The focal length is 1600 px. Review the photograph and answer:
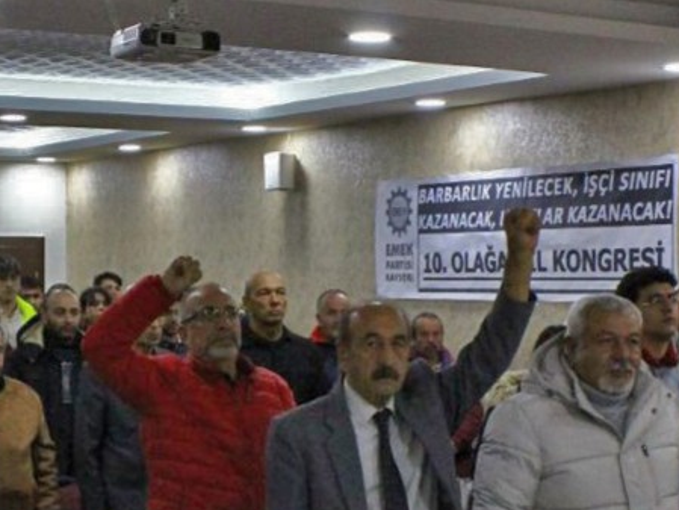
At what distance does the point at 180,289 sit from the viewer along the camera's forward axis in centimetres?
415

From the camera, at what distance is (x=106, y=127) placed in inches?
450

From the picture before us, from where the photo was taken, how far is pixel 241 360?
14.7 ft

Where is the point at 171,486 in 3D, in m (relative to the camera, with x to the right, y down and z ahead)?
(-0.46, 0.63, 4.32)

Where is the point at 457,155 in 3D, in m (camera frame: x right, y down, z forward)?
(0.77, -0.65, 10.64)

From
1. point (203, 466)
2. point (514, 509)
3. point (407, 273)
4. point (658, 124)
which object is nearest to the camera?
point (514, 509)

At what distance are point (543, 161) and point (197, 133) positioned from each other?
344 cm

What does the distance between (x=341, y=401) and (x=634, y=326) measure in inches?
27.3

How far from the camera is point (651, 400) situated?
368 centimetres

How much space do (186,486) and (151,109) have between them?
22.5 ft

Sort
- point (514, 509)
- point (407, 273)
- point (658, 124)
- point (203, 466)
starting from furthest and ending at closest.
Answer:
point (407, 273), point (658, 124), point (203, 466), point (514, 509)

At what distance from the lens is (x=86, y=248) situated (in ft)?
50.6

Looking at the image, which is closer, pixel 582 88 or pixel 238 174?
pixel 582 88

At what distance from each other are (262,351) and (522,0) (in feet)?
6.78

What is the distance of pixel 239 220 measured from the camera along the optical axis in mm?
12900

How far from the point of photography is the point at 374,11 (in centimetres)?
663

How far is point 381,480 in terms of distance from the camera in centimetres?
365

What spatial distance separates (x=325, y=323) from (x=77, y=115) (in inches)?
141

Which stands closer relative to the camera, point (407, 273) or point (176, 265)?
point (176, 265)

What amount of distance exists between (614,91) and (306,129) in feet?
10.3

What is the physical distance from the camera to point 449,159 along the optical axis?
35.1ft

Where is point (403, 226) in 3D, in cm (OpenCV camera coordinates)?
(43, -19, 1107)
